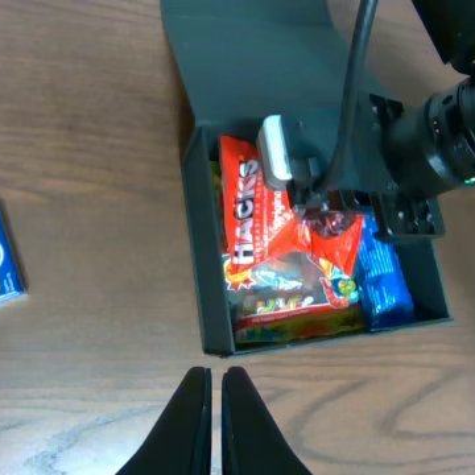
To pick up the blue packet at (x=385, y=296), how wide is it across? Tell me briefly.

My estimate is 1.5 inches.

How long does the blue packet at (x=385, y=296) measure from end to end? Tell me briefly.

About 3.7 inches, I think.

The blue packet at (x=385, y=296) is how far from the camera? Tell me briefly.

The depth is 14.7 inches.

